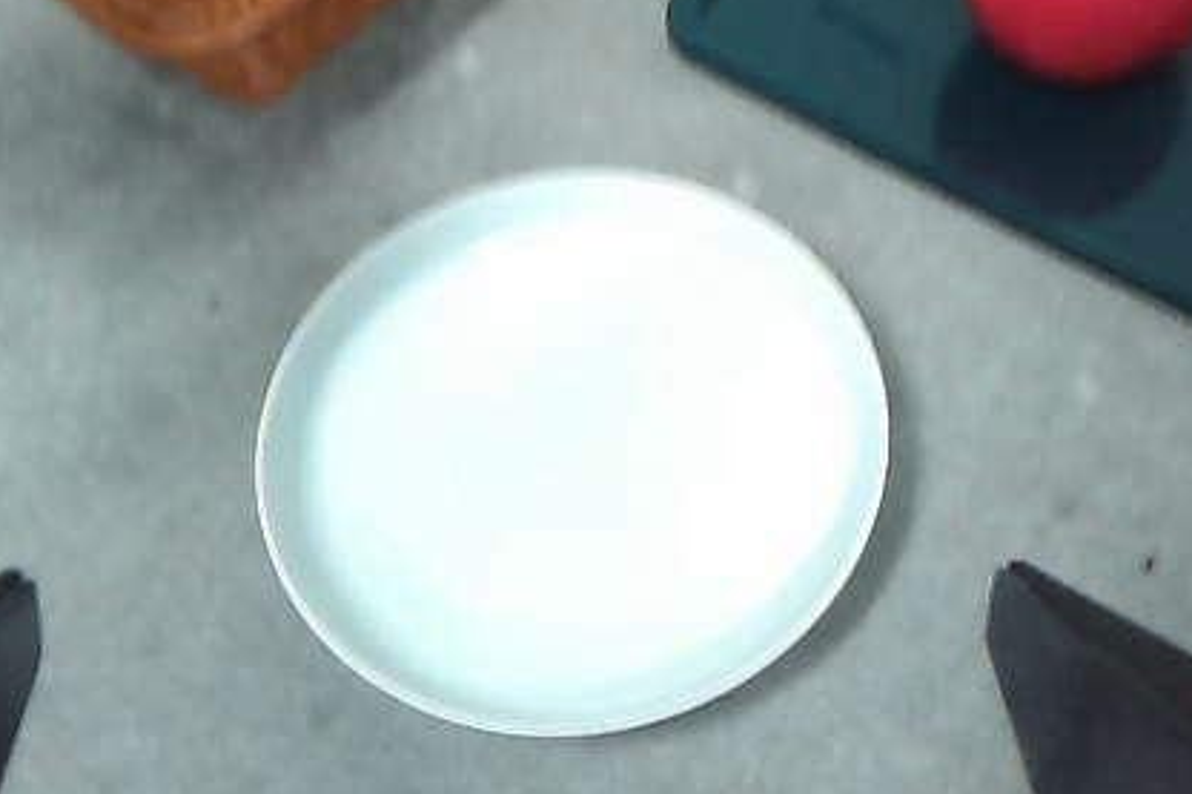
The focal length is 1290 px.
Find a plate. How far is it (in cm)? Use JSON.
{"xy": [577, 442], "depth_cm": 39.2}
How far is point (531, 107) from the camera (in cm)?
48.1
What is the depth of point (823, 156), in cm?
44.5
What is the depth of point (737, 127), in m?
0.459
